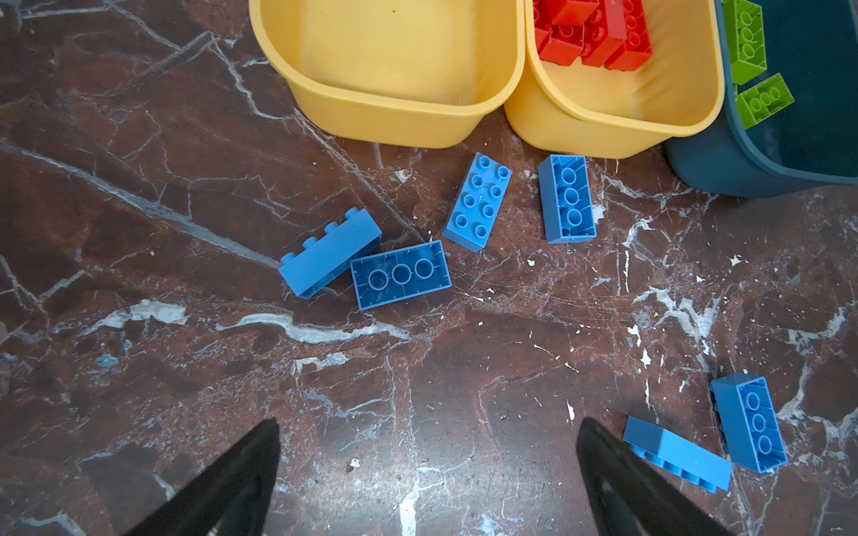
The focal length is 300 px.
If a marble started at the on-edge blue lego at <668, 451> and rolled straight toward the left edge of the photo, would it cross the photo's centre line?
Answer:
yes
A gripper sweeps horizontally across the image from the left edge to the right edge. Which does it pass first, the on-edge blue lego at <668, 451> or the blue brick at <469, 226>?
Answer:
the blue brick
